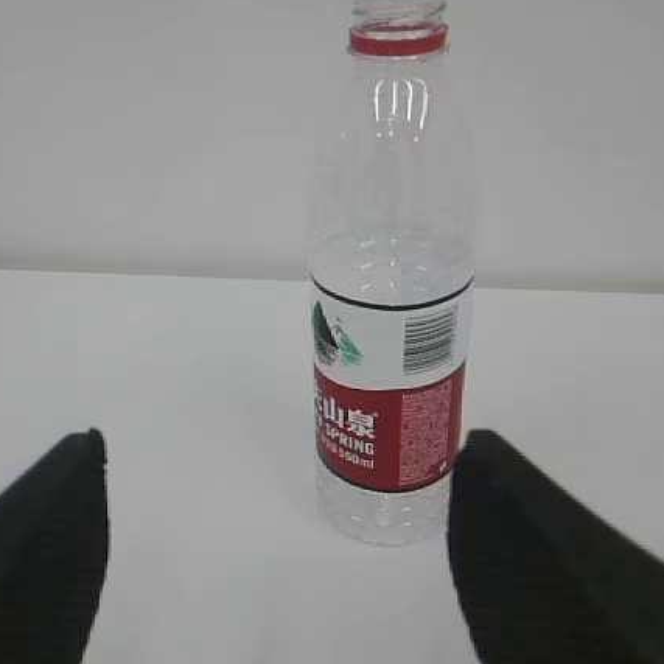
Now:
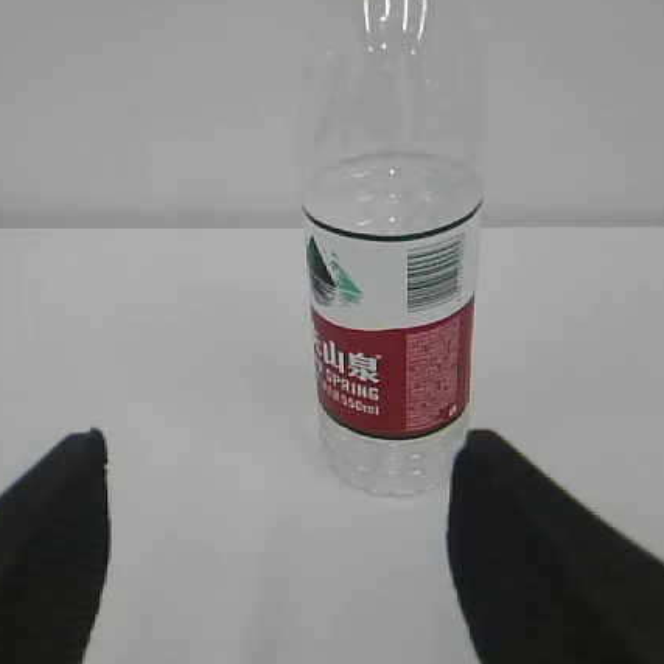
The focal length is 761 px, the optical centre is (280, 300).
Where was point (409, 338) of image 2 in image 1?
[405, 398]
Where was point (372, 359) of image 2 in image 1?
[369, 417]
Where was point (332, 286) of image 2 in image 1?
[334, 348]
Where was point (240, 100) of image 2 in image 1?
[249, 159]
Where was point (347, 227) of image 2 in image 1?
[351, 295]
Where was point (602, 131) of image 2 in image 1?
[590, 202]
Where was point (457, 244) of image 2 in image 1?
[451, 315]
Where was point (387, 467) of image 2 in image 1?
[381, 518]
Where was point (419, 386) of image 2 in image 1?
[412, 443]
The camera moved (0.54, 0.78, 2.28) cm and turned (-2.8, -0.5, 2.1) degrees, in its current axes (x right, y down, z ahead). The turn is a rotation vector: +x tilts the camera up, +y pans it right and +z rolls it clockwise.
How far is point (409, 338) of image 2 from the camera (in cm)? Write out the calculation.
In image 1: (405, 398)
Lens distortion: small
Corrected for the turn = (405, 398) rotated by (2.8, 0.5, -2.1) degrees = (414, 356)
Shift in y = 356 - 338 = 18 px
Pixels from centre = 356 - 300 = 56 px
Depth = (focal length · move down - pixels from centre · move ahead) / shift = (761 · 0.78 - 56 · 2.28) / 18 = (593.58 - 127.68) / 18 = 465.9 / 18 = 25.9 cm
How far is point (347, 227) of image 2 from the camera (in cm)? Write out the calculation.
In image 1: (351, 295)
Lens distortion: small
Corrected for the turn = (351, 295) rotated by (2.8, 0.5, -2.1) degrees = (357, 255)
Shift in y = 255 - 227 = 28 px
Pixels from centre = 255 - 300 = -45 px
Depth = (focal length · move down - pixels from centre · move ahead) / shift = (761 · 0.78 - (-45) · 2.28) / 28 = (593.58 - (-102.6)) / 28 = 696.18 / 28 = 24.9 cm
